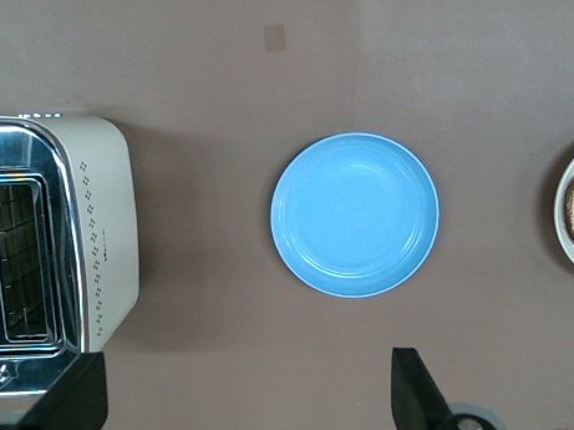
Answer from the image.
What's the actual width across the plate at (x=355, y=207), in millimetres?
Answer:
200 millimetres.
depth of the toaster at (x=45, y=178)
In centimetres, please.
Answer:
40.0 centimetres.
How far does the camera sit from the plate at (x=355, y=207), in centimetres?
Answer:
58.3 centimetres.
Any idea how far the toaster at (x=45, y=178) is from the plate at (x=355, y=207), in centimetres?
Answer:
34.1 centimetres.
